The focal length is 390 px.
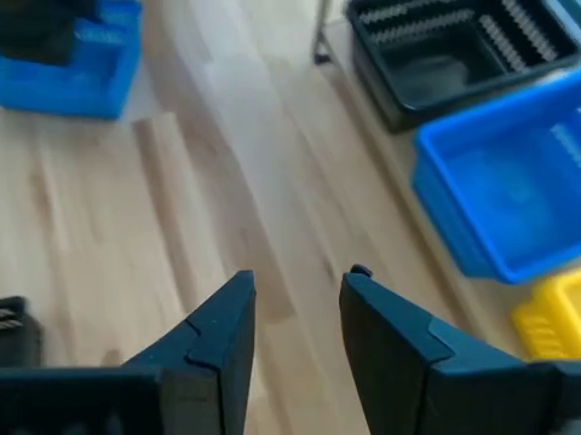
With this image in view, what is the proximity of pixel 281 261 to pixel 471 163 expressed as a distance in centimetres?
19.7

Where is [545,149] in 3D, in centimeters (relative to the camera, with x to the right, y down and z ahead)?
(23.1, -6.2, 37.2)

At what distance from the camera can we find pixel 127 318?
1.014 feet

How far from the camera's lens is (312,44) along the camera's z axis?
0.410 meters

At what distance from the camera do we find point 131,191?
1.152ft

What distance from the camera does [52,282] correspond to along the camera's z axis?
318 mm

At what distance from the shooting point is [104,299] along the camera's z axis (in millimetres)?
315

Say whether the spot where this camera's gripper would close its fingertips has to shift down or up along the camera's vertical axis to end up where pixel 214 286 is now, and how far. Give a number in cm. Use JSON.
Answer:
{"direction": "down", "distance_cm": 3.9}

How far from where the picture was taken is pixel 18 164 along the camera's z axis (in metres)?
0.353

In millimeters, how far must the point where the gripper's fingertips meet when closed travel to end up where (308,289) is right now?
226

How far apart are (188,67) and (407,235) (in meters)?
0.276

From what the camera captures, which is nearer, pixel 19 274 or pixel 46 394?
pixel 46 394

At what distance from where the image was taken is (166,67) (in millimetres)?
402

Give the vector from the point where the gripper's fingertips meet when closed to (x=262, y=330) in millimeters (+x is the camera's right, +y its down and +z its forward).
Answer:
(-26, 73, 207)

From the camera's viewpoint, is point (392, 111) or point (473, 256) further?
point (392, 111)

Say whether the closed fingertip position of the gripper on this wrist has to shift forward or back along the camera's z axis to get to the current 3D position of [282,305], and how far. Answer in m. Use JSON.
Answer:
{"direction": "forward", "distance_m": 0.216}

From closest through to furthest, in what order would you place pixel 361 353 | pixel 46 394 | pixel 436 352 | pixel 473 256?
pixel 46 394 → pixel 436 352 → pixel 361 353 → pixel 473 256

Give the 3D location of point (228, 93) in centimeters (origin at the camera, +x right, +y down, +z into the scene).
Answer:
(-6.3, -12.4, 38.9)

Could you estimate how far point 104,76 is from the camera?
388 mm

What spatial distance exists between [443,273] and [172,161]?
0.265 m

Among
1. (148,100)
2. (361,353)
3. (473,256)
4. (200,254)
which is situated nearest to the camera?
(361,353)

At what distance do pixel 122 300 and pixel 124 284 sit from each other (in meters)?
0.013

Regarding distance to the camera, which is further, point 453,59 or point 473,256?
point 453,59

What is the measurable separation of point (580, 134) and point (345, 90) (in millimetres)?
203

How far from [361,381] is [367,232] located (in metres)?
0.270

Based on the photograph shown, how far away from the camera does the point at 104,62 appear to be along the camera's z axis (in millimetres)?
393

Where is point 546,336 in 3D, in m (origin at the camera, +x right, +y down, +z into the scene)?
(0.162, 0.076, 0.259)
